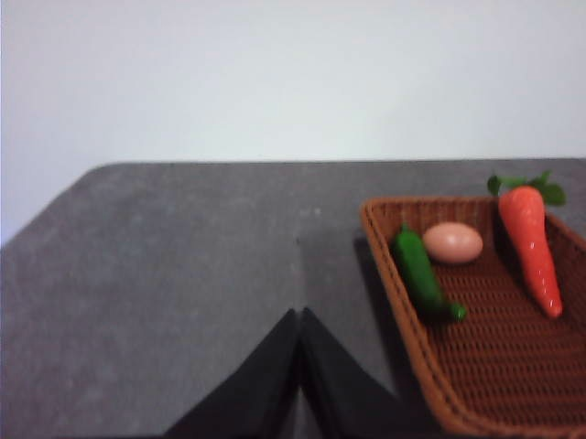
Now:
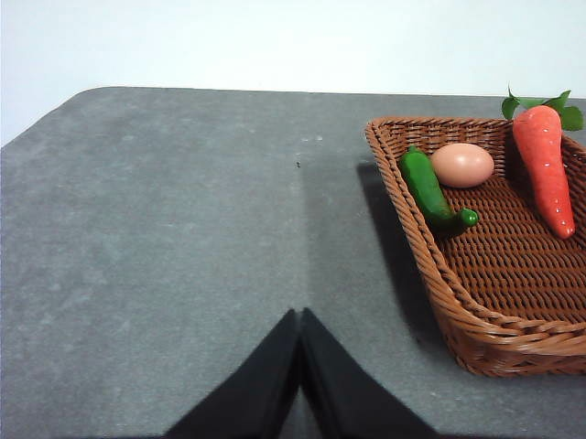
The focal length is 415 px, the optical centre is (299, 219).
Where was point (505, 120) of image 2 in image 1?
[491, 197]
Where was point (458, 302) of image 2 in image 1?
[448, 410]
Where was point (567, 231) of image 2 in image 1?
[555, 312]
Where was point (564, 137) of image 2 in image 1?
[548, 215]
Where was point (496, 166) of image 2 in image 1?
[486, 241]
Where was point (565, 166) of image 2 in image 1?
[550, 244]
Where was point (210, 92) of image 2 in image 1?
[213, 166]
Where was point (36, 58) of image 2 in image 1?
[49, 139]
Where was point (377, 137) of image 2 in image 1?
[370, 221]
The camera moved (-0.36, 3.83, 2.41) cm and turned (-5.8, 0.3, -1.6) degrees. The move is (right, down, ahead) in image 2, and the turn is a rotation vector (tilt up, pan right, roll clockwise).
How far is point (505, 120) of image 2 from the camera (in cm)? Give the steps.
Match in image 1: (491, 197)
Lens distortion: small
Without the rotation = (491, 197) rotated by (5.8, -0.3, 1.6) degrees = (491, 160)
Shift in y = 160 - 120 = 40 px
Pixels from centre = 160 - 219 = -59 px
Depth = (focal length × move down - pixels from centre × move ahead) / shift = (415 × 3.83 - (-59) × 2.41) / 40 = (1589.45 - (-142.19)) / 40 = 1731.64 / 40 = 43.3 cm
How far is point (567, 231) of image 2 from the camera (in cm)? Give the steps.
Match in image 1: (555, 312)
Lens distortion: small
Without the rotation = (555, 312) rotated by (5.8, -0.3, 1.6) degrees = (545, 275)
Shift in y = 275 - 231 = 44 px
Pixels from centre = 275 - 219 = 56 px
Depth = (focal length × move down - pixels from centre × move ahead) / shift = (415 × 3.83 - 56 × 2.41) / 44 = (1589.45 - 134.96) / 44 = 1454.49 / 44 = 33.1 cm
